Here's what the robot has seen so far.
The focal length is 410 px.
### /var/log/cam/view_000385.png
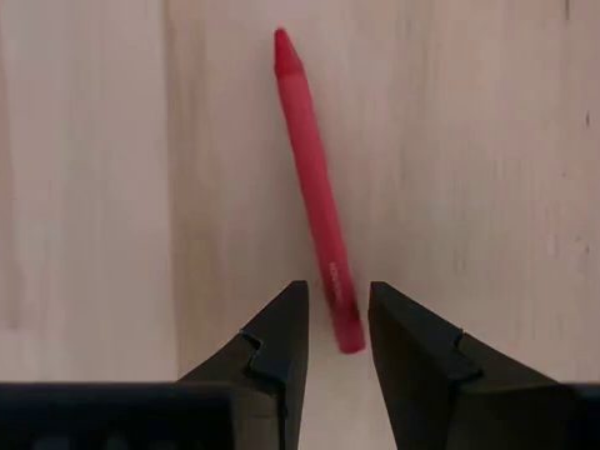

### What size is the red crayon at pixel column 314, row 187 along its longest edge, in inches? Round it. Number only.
3

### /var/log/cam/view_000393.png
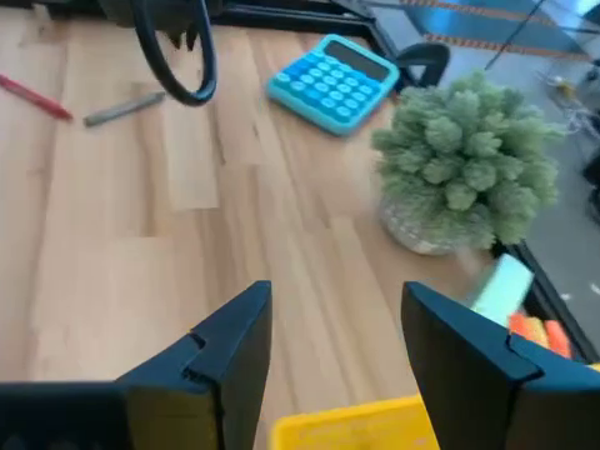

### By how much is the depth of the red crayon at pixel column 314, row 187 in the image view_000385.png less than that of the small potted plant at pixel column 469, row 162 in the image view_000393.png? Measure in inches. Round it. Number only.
7

